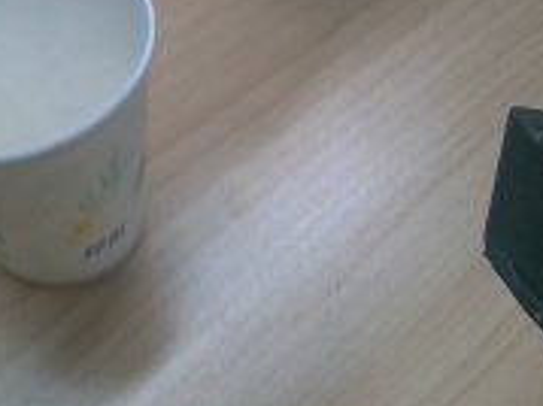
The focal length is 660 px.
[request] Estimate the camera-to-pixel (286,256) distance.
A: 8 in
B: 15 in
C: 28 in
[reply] A
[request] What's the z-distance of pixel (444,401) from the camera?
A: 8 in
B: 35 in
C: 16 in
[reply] A
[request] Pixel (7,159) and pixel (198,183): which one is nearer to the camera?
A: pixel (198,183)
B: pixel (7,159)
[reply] B
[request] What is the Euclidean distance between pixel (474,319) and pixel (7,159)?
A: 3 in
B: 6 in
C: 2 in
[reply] B
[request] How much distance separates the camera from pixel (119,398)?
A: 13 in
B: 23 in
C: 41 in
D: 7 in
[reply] D
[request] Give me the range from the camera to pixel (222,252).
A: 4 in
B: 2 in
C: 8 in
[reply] C
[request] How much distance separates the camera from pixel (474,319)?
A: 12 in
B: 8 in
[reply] B
